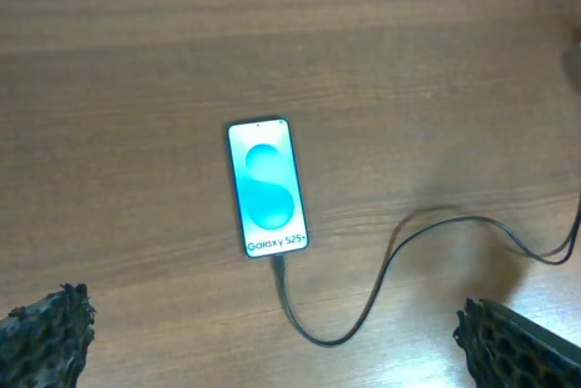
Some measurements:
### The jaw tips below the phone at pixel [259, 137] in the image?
Yes

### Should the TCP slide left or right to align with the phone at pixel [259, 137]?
Left

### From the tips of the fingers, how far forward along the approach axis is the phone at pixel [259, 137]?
38.5 centimeters

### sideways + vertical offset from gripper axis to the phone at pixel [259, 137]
Left by 2.9 centimeters / down by 10.3 centimeters

